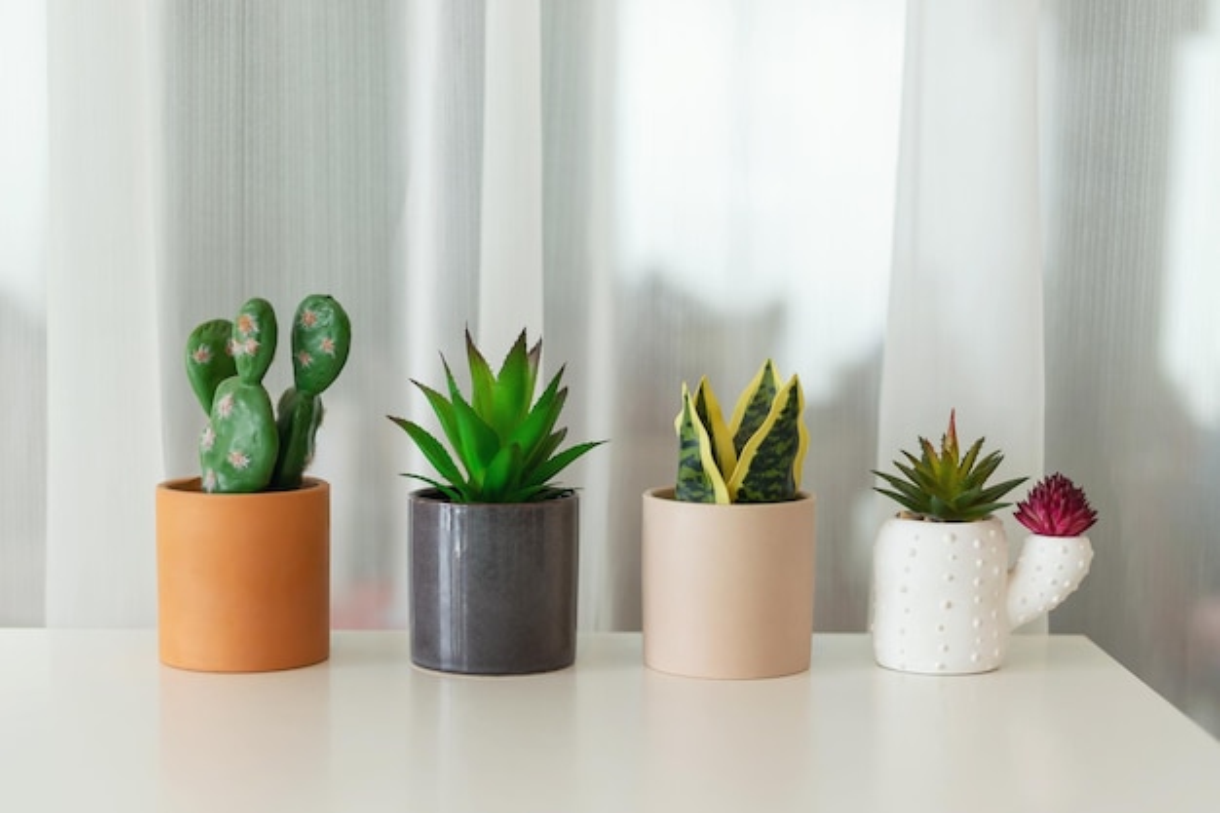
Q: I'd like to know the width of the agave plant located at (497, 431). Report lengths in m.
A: roughly 0.09 meters
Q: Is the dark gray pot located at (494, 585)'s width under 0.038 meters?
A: No.
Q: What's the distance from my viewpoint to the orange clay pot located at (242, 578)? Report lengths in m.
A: It's about 1.25 meters away.
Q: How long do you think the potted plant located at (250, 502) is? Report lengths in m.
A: Around 0.18 meters, longest side.
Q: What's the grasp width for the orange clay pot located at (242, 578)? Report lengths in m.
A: 0.09 meters, roughly.
